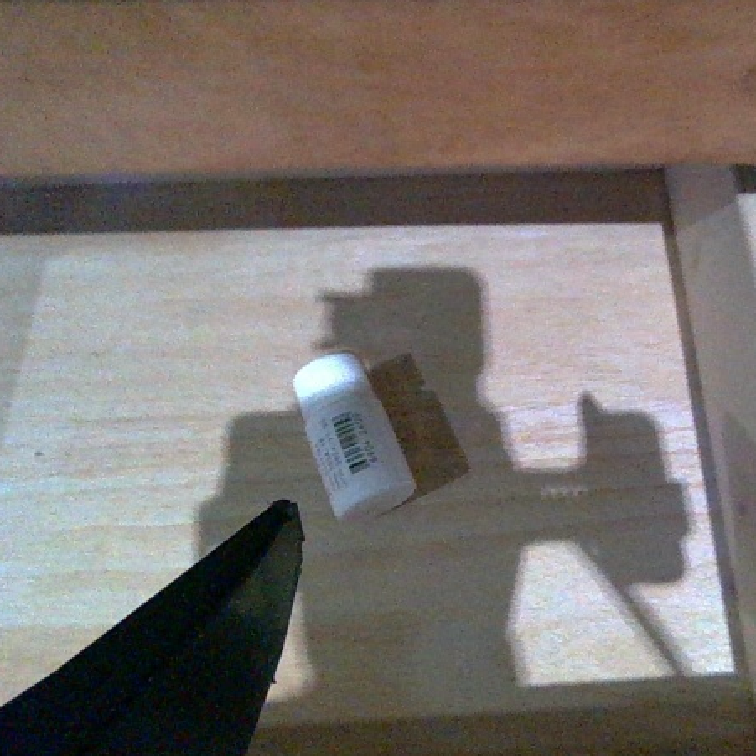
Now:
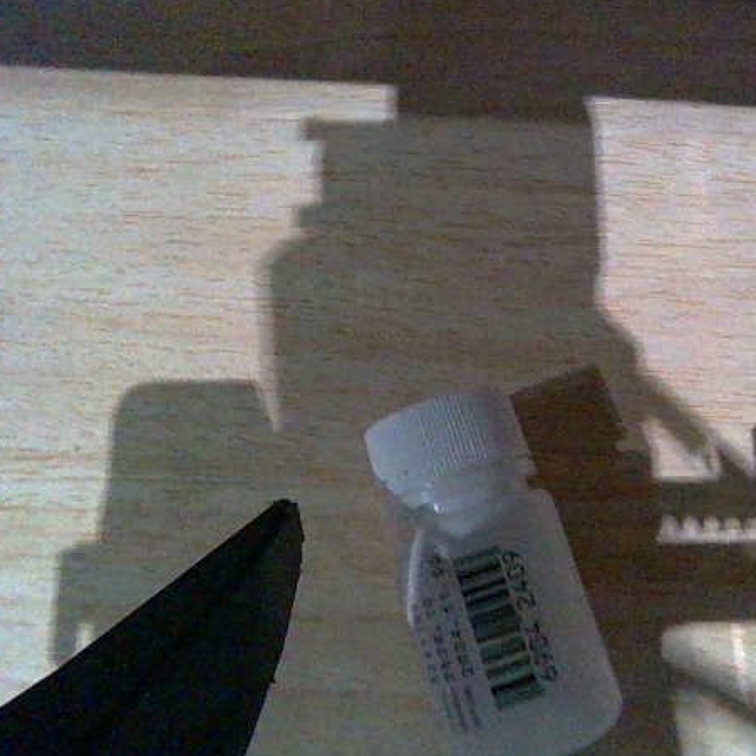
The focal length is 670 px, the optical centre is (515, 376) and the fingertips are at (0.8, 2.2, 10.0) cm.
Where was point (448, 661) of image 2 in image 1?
[330, 461]
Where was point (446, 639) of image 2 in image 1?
[329, 452]
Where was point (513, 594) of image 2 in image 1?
[356, 429]
